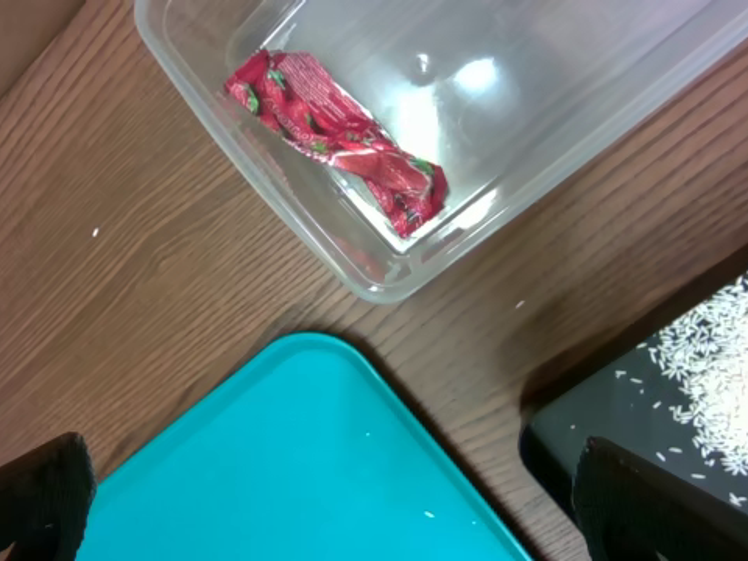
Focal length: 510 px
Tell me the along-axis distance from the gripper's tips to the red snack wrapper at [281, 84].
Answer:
22.0 cm
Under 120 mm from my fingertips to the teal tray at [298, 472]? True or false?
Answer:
False
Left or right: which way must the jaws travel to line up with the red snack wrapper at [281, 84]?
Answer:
Left
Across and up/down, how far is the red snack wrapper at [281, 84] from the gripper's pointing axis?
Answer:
2.8 cm left; 5.3 cm up
